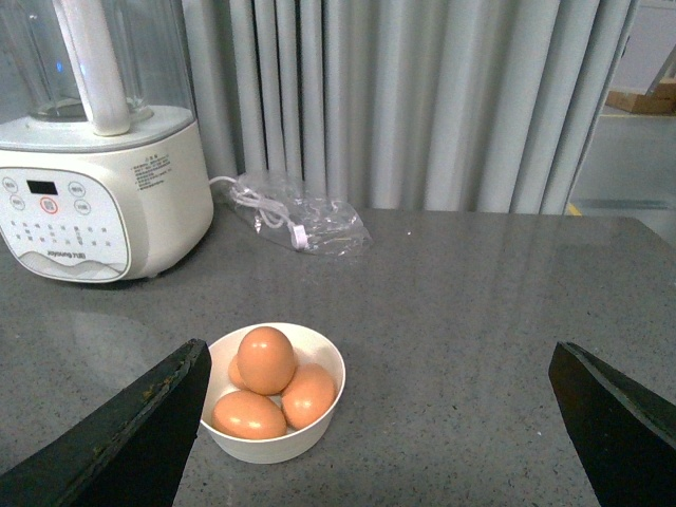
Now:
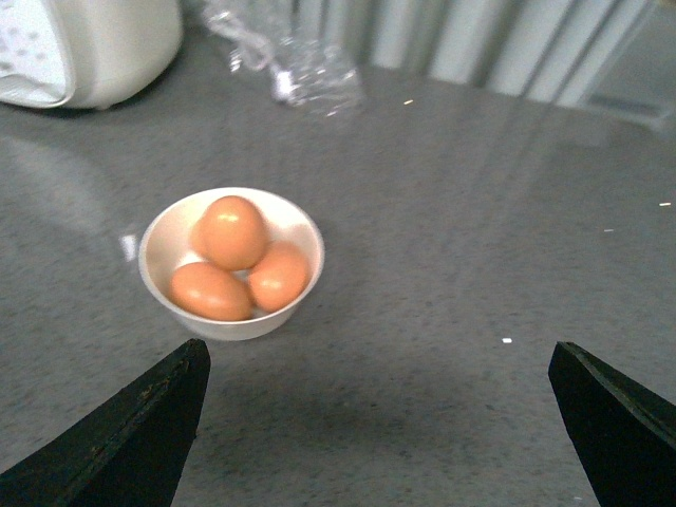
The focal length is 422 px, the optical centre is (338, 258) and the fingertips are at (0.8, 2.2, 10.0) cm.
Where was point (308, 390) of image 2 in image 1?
[349, 505]
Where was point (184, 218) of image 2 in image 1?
[222, 354]
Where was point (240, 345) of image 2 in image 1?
[280, 468]
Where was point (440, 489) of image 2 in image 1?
out of view
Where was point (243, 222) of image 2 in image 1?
[272, 348]
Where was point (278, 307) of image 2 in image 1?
[310, 422]
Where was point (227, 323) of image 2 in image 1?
[264, 441]
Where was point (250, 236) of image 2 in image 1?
[280, 360]
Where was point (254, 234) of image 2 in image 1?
[283, 358]
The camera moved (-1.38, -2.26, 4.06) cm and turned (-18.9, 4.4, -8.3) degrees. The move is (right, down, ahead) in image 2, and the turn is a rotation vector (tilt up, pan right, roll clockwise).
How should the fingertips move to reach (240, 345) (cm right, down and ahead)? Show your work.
In image 1: (280, 468)
Lens distortion: small
Corrected for the turn = (280, 468) rotated by (18.9, -4.4, 8.3) degrees = (236, 305)
Disparity in y = 305 - 345 = -40 px
Pixels from centre = 305 - 258 = 47 px
Depth = (focal length * move down - pixels from centre * move ahead) / disparity = (422 * (-2.26) - 47 * 4.06) / (-40) = (-953.72 - 190.82) / (-40) = -1144.54 / (-40) = 28.6 cm
Right of the camera = (x - centre x) * depth / focal length = (240 - 338) * 28.6 / 422 = -6.6 cm
Down from the camera = (y - centre y) * depth / focal length = (345 - 258) * 28.6 / 422 = 5.9 cm
From the fingertips = (right, down, depth) - fingertips = (-6.6, 5.9, 28.6) - (0.8, 2.2, 10.0) = (-7.4, 3.7, 18.6) cm
Is that point where the fingertips would close? no
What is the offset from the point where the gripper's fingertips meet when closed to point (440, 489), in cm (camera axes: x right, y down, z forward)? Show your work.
In image 1: out of view, so can't triangulate
Depth: about 25.1 cm
Right of the camera: about 6.2 cm
Down from the camera: about 13.9 cm
From the fingertips = (right, down, depth) - fingertips = (6.2, 13.9, 25.1) - (0.8, 2.2, 10.0) = (5.4, 11.7, 15.1) cm
Is that point where the fingertips would close? no
